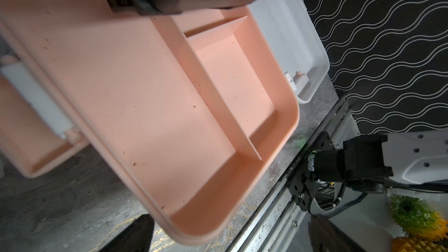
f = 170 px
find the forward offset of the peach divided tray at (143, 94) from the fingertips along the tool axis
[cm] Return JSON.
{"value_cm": 6.1}
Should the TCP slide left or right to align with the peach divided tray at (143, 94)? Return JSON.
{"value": "left"}
